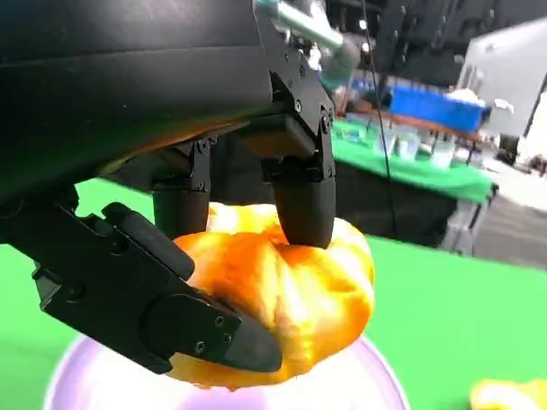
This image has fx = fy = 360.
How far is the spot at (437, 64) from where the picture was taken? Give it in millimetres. 2149
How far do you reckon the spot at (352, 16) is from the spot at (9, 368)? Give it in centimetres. 232.4
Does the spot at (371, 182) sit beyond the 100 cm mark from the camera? no
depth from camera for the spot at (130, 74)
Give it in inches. 2.4
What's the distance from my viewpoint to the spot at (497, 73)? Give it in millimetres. 1292
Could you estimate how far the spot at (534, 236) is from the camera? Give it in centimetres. 95.7
